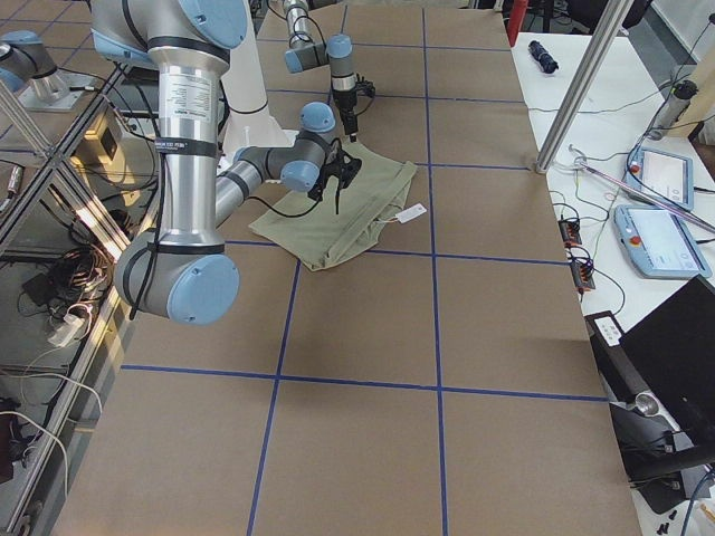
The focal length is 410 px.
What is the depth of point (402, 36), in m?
1.981
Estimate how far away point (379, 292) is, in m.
1.159
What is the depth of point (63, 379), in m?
1.732
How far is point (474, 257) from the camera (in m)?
1.231
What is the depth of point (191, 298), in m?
0.607
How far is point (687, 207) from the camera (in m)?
1.450
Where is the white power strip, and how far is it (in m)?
(59, 336), 1.832 m
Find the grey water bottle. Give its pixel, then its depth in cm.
(684, 91), 156.5 cm
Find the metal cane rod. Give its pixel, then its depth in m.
(638, 190), 1.477 m
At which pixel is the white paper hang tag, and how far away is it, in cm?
(411, 212), 132.8 cm
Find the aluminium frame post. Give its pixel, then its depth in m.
(615, 17), 1.013 m
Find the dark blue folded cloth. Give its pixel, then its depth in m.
(539, 53), 2.028 m
